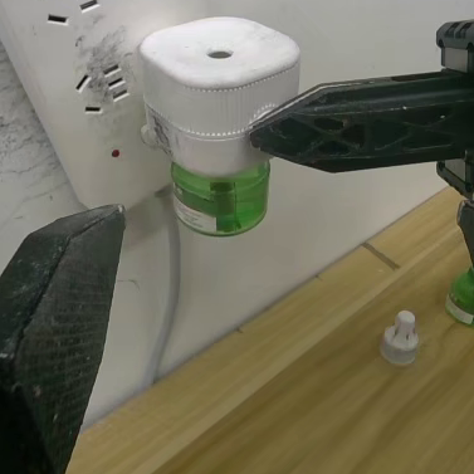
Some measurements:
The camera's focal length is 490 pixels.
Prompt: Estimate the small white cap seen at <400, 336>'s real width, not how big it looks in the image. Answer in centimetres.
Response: Around 2.5 cm

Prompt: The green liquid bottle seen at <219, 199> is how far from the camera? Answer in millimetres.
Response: Around 181 mm

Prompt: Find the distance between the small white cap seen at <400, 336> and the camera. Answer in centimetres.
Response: Around 35.5 cm

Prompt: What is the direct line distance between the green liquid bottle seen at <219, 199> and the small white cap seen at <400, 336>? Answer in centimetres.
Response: Around 23.7 cm

